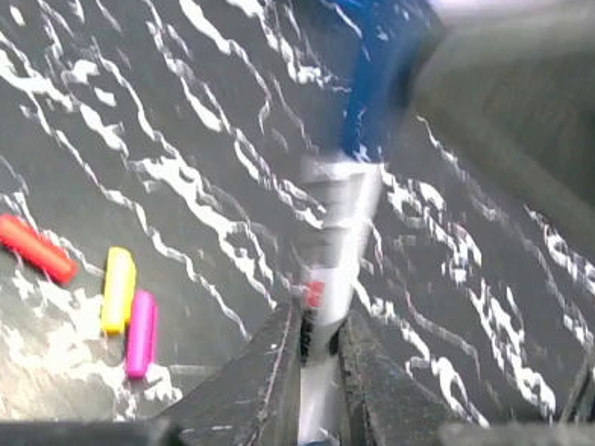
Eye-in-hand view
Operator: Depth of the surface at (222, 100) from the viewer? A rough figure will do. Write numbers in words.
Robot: forty-one centimetres
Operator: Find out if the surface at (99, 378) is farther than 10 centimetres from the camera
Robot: yes
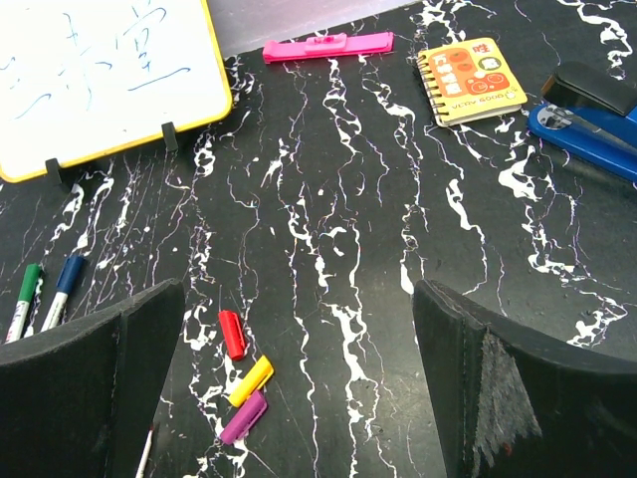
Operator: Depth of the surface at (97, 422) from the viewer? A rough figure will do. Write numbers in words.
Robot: nine centimetres
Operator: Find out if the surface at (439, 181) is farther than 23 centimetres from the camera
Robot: yes
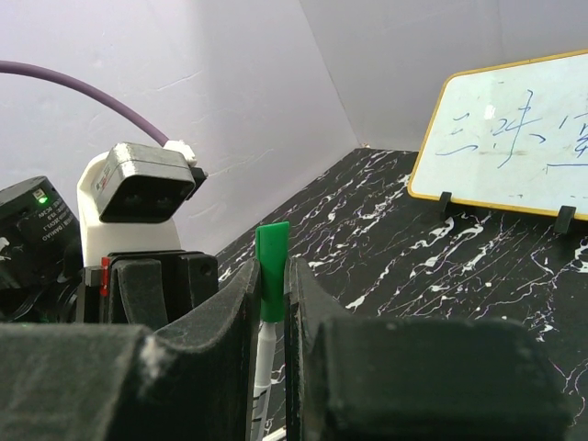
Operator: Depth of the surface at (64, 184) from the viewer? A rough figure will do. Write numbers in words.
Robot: sixty-three centimetres
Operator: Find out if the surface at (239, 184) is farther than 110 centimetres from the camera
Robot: no
